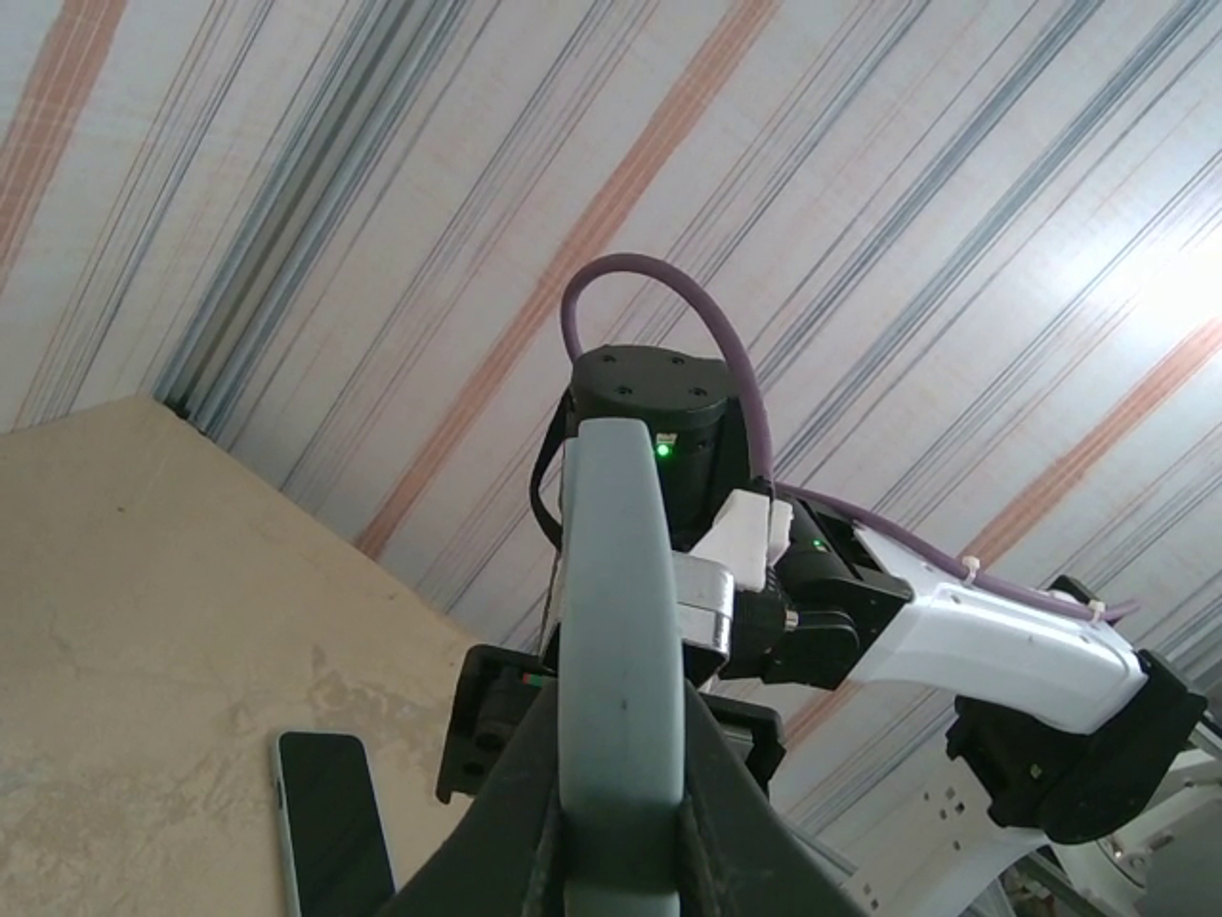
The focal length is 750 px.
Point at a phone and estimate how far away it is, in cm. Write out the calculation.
Position in the image: (337, 860)
Edges: (282, 829), (378, 818)
Apparent size = sqrt((378 - 282)^2 + (829 - 818)^2) = 97 px
True size ≈ 6.9 cm
Distance from the camera = focal length * true size / apparent size = 750 * 6.9 / 97 = 53.4 cm
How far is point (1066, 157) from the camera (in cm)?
67.0
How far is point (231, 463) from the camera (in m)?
0.77
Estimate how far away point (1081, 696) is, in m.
0.38
